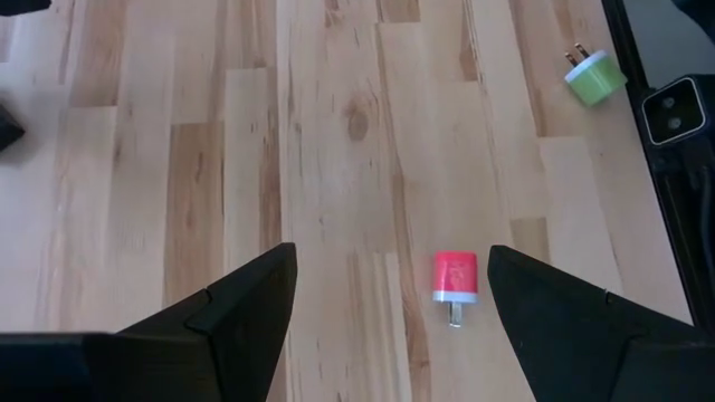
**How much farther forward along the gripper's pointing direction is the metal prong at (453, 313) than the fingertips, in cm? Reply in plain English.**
I'd say 13 cm.

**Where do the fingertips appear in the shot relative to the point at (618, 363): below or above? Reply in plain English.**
The fingertips appear above the point at (618, 363) in the shot.

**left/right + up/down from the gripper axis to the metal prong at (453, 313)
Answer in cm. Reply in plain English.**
To line the gripper up with the metal prong at (453, 313) in its own frame, it should move 6 cm right and 12 cm down.

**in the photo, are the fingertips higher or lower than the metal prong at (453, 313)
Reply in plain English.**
In the photo, the fingertips appear higher than the metal prong at (453, 313).

